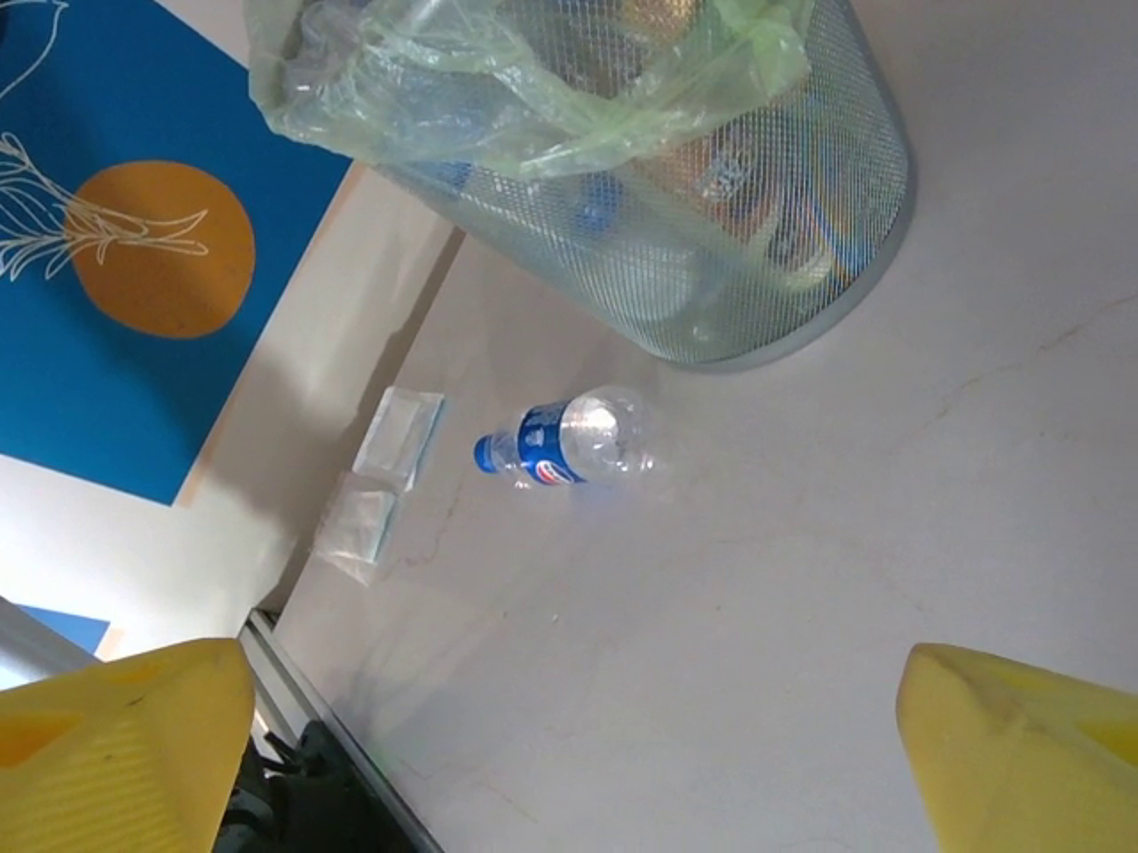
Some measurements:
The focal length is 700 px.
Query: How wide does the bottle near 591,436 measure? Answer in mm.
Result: 53mm
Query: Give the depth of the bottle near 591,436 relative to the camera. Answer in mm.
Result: 436mm
